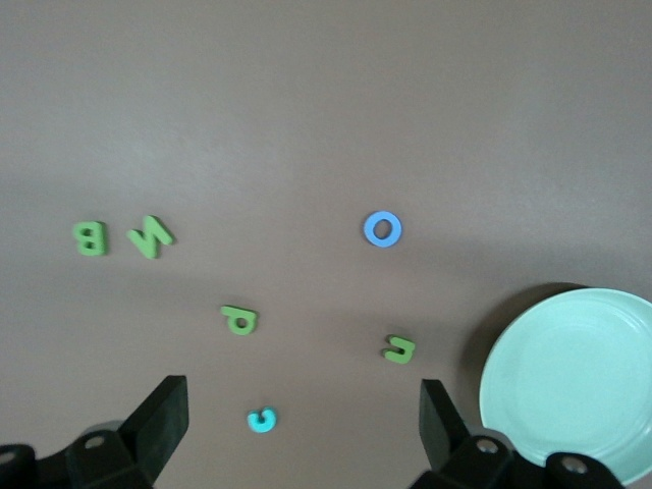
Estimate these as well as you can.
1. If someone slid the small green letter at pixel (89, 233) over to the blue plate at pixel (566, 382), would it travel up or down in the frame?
Down.
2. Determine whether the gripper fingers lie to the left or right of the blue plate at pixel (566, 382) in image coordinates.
Left.
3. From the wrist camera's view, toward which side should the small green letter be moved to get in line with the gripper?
Right.
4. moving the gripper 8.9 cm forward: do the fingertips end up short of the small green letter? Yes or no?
Yes.
